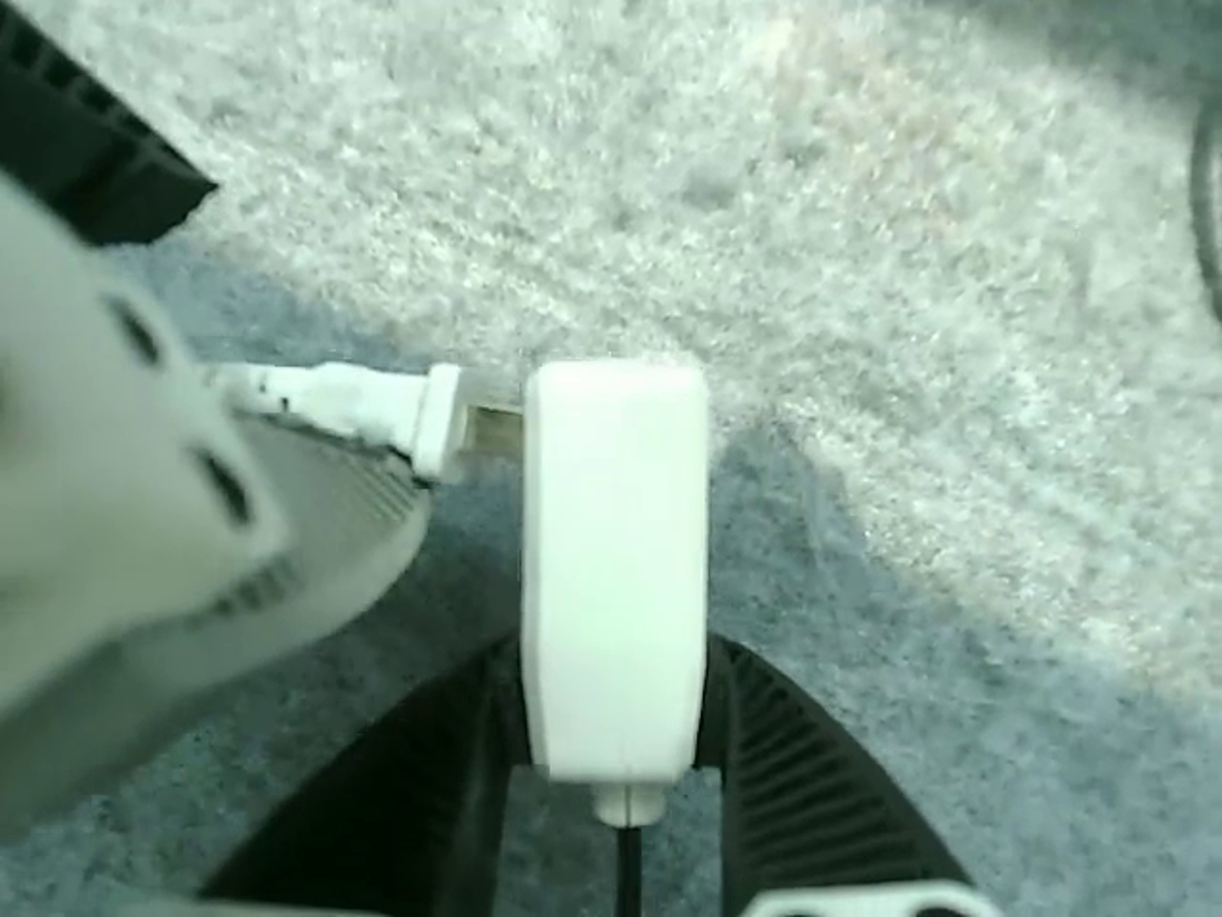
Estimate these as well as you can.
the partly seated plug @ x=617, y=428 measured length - 5.7 centimeters
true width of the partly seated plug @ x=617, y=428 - 2.2 centimeters
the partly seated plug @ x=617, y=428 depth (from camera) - 10.5 centimeters
